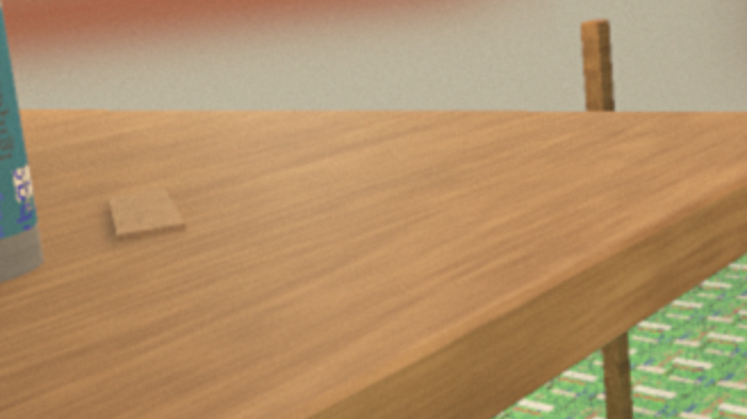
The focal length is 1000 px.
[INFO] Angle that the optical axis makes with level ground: 13 degrees
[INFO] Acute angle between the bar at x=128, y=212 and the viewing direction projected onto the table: 16 degrees
